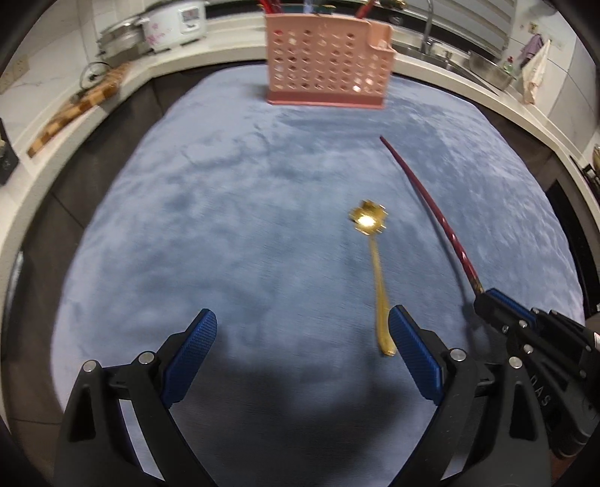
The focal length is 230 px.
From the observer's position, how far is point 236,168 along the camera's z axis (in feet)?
0.699

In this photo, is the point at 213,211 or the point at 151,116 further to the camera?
the point at 151,116

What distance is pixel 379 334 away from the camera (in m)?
0.137

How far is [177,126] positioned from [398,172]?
30.0 cm

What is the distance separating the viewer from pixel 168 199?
0.190 m

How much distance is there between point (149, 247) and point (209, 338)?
0.350 ft

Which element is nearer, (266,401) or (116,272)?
(266,401)

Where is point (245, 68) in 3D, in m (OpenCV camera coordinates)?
(-0.128, -0.409, 0.413)

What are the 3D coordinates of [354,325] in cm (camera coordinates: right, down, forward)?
(3.5, 5.4, 14.2)

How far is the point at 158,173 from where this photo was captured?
8.36 inches

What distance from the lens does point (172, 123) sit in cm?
27.4

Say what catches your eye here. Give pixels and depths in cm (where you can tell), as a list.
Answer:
- rice cooker (176,26)
- gold spoon (377,279): 15.9 cm
- wooden cutting board (75,109)
- blue cloth (244,224): 17.8 cm
- holder (326,67): 24.4 cm
- towel (536,73)

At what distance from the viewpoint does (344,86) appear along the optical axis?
273mm

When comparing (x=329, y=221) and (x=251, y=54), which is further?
(x=251, y=54)

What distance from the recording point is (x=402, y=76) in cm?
43.0

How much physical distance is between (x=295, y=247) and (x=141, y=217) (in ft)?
0.483

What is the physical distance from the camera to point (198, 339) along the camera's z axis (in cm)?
9.2

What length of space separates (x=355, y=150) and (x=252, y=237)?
151 mm
